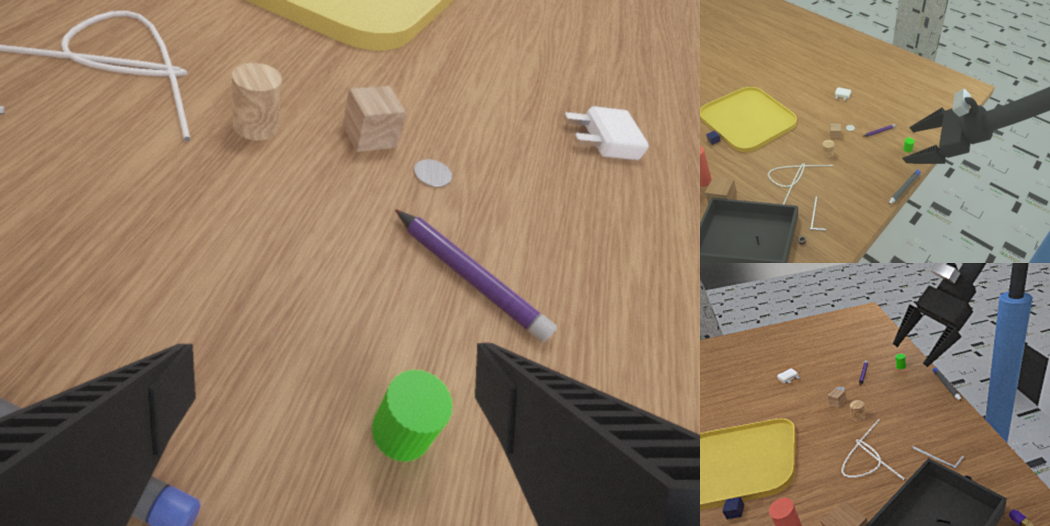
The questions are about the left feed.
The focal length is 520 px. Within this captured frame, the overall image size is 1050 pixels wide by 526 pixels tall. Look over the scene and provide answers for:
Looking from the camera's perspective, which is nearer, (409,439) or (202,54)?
(409,439)

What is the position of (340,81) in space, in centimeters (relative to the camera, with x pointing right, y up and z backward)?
(-0.6, 11.9, -34.0)

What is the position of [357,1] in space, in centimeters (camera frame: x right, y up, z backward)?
(0.6, 20.6, -41.1)

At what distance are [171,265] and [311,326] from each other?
0.067 m

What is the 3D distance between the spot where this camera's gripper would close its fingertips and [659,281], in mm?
199

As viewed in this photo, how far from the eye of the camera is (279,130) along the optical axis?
29.9 centimetres

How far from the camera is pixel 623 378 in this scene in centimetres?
22.8

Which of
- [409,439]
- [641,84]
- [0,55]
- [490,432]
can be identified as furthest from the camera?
[641,84]

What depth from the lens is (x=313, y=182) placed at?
276 millimetres

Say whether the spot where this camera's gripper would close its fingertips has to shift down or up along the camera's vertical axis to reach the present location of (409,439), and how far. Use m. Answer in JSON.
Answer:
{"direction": "down", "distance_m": 0.026}

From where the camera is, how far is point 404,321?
0.749 ft

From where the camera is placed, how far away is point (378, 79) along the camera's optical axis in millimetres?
349

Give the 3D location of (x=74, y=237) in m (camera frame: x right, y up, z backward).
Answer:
(-0.122, 0.011, -0.229)

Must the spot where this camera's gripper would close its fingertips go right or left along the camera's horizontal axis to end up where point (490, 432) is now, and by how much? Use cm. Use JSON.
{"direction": "right", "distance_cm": 5.9}

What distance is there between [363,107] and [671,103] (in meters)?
0.262

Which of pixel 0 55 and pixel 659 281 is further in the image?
pixel 0 55

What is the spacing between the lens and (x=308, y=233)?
25.2 cm

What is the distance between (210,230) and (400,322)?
0.323ft

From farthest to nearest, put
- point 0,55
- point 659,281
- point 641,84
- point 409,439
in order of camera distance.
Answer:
1. point 641,84
2. point 0,55
3. point 659,281
4. point 409,439

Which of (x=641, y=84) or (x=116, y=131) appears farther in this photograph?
(x=641, y=84)

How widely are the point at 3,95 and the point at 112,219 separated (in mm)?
113

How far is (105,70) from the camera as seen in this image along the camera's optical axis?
30.9 cm

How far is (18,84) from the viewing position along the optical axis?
0.948 ft

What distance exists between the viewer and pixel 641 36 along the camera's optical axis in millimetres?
461

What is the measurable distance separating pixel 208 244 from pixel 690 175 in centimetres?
30.4

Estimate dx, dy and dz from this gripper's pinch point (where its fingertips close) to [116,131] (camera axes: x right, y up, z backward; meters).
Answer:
(-0.120, 0.104, -0.116)

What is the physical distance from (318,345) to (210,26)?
0.845ft
